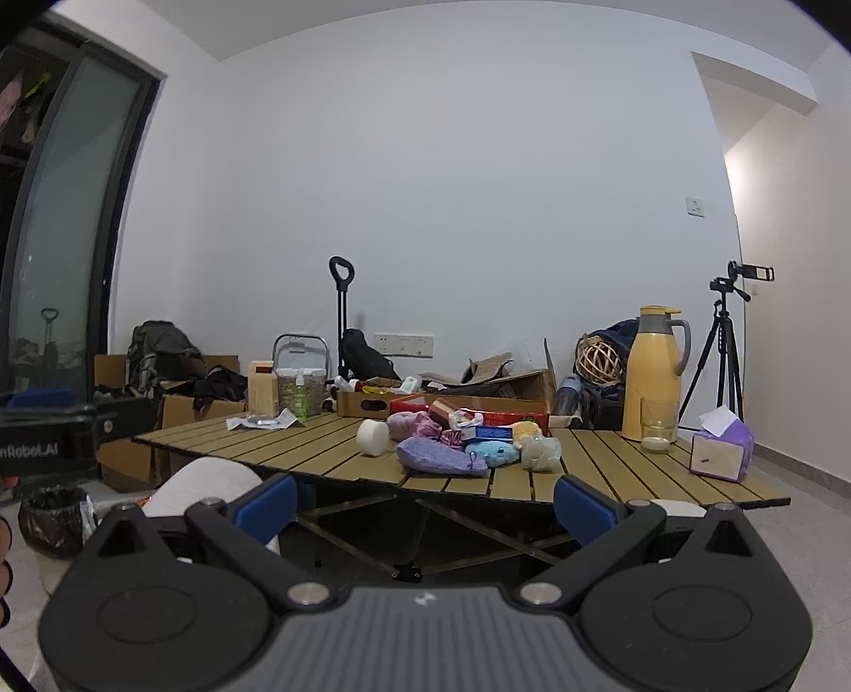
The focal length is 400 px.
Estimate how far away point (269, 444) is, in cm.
70.3
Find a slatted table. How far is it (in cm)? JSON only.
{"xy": [329, 453], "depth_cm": 67.2}
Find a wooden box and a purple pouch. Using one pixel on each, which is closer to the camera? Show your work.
Wooden box: pixel (261, 389), depth ≈ 96.4 cm
Purple pouch: pixel (439, 456), depth ≈ 56.6 cm
Depths: 56.6 < 96.4
Answer: purple pouch
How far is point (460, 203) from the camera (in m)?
1.540
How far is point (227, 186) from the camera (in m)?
1.750
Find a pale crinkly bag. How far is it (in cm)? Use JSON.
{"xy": [542, 453], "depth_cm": 57.8}
